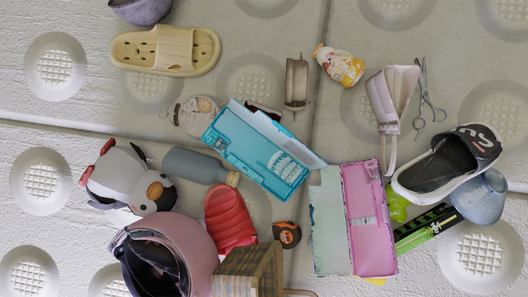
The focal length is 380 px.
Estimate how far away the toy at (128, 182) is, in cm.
82.8
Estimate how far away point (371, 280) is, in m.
0.745
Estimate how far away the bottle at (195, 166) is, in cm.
81.9
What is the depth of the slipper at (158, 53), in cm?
83.0
